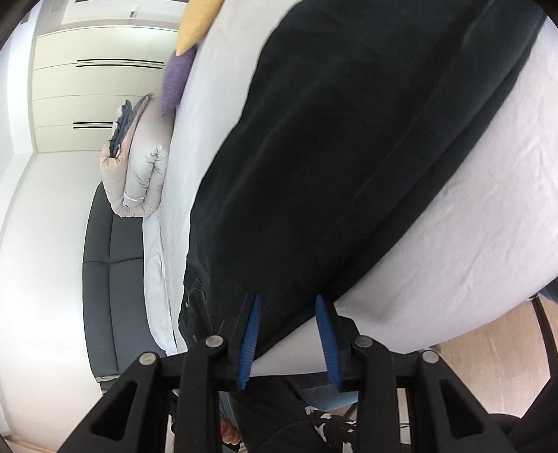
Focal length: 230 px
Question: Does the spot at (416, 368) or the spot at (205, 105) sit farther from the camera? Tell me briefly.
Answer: The more distant is the spot at (205, 105).

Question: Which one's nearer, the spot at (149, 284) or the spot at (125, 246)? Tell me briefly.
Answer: The spot at (149, 284), I think.

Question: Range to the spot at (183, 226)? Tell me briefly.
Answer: It's about 58.6 centimetres away.

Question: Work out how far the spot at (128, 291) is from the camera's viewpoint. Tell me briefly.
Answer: The camera is 140.5 centimetres from the spot at (128, 291).

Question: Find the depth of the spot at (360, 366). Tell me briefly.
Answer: The spot at (360, 366) sits about 6.8 centimetres away.

